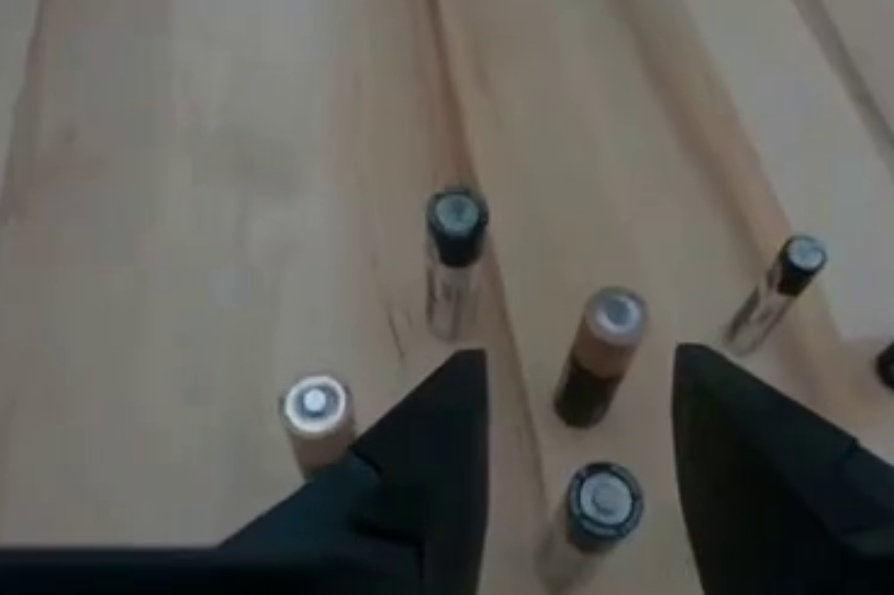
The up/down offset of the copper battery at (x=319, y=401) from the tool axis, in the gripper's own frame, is 2.4 cm down.
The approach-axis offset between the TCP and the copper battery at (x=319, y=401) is 3.3 cm.
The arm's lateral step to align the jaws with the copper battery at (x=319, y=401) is 4.2 cm left.
